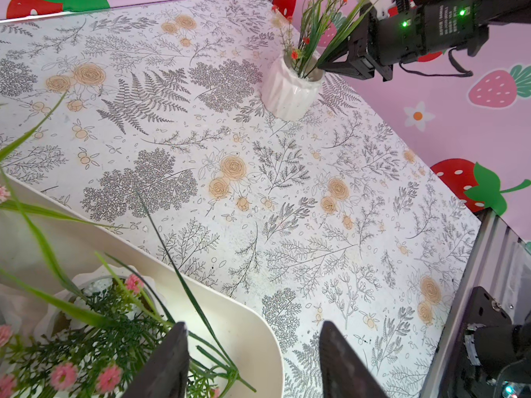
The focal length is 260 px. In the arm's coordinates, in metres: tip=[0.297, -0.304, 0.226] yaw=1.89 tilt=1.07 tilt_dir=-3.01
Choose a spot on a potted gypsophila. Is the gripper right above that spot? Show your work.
Potted gypsophila: at (291, 87)
Where the gripper would land: (190, 350)
Error right in the image ~ 0.105 m
Error up in the image ~ 0.332 m
Image right, in the arm's axes = (cos(yaw), sin(yaw)) = (cos(1.89), sin(1.89)) = (-0.314, 0.949)
Image up, in the arm's axes = (-sin(yaw), cos(yaw)) = (-0.949, -0.314)
Move = error right * image right + error up * image up = 0.105 * (-0.314, 0.949) + 0.332 * (-0.949, -0.314) = (-0.348, -0.005) m
Target = tip + move = (0.297, -0.304) + (-0.348, -0.005) = (-0.051, -0.309) m
Length of the move = sqrt((-0.348)**2 + (-0.005)**2) = 0.348 m
Lined up (within 0.02 m)? 0.348 >= 0.02, so no
